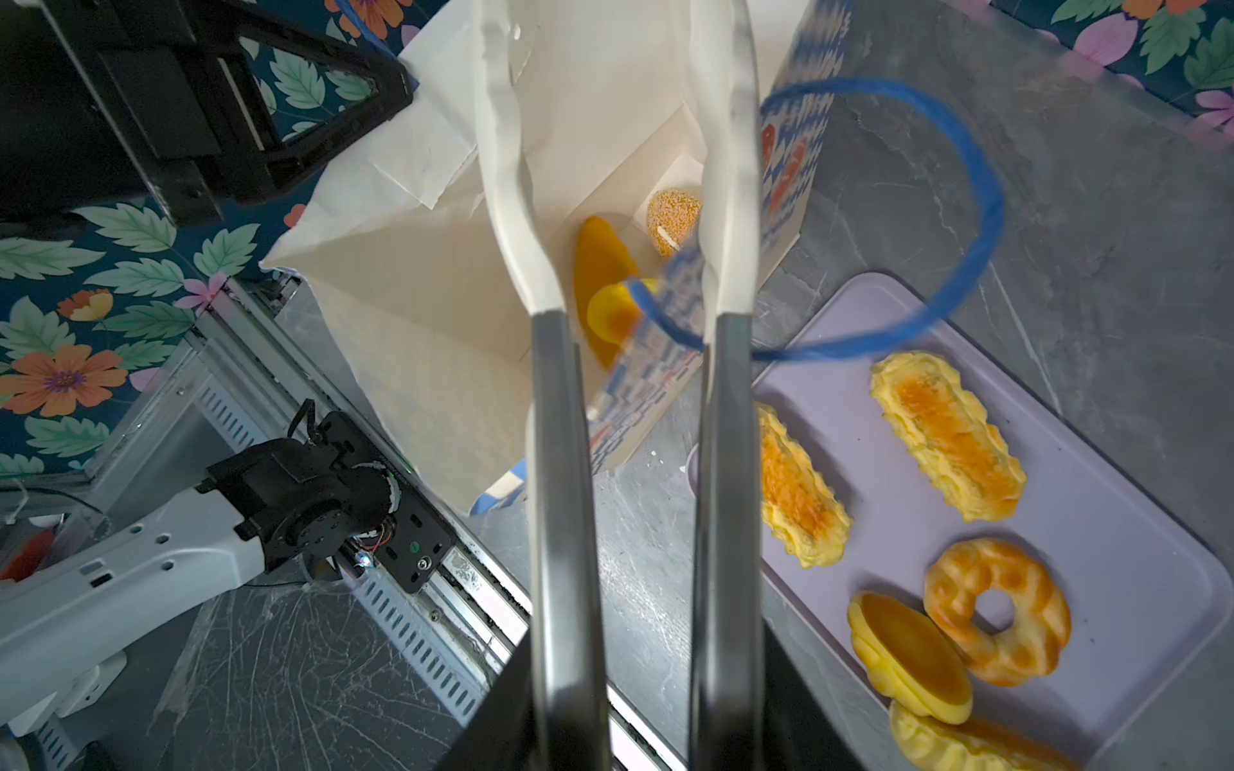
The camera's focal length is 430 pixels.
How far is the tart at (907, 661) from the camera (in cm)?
34.1
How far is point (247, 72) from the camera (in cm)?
15.3
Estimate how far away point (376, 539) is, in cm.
44.4
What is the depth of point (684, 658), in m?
0.40
